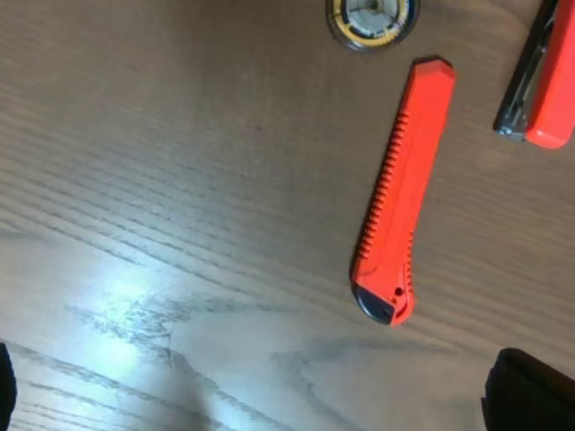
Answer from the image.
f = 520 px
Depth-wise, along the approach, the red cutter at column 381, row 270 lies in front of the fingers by 0.16 meters.
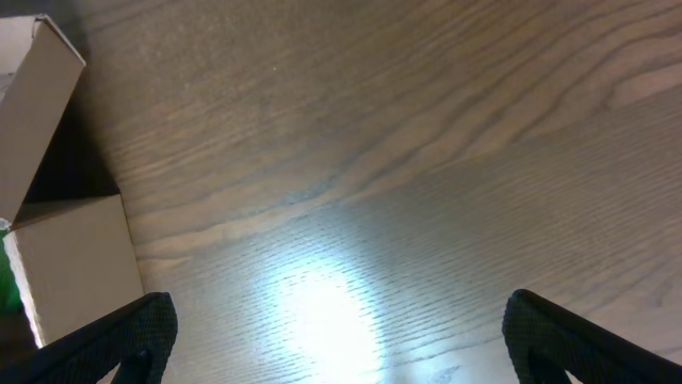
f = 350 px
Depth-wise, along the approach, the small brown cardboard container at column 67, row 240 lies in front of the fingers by 0.13 meters.
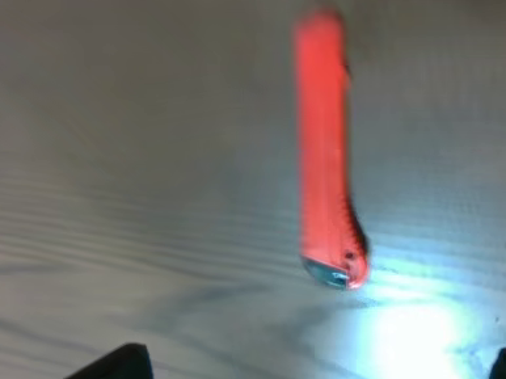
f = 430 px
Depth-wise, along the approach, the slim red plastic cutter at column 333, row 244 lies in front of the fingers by 0.14 meters.
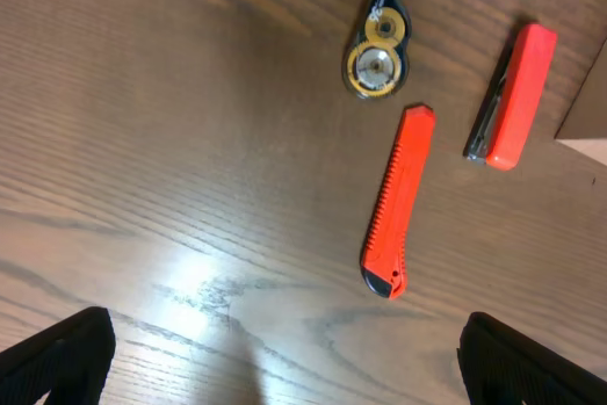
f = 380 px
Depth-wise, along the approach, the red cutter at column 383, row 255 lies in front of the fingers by 0.17 meters.
